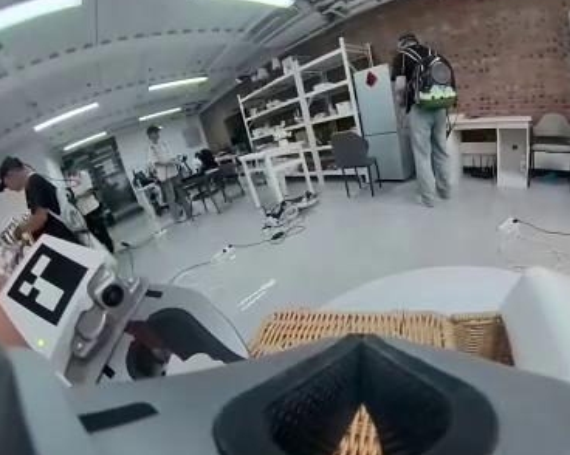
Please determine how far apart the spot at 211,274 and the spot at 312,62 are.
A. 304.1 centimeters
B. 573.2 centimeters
A
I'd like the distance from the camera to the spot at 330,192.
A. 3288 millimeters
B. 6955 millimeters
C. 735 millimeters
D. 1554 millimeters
A
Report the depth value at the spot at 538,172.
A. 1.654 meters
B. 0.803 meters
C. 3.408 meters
A
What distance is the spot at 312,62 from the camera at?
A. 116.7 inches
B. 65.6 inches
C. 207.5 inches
A
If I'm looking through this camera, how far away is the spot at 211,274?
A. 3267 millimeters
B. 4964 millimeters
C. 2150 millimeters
C
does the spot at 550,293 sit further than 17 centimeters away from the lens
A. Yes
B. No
B
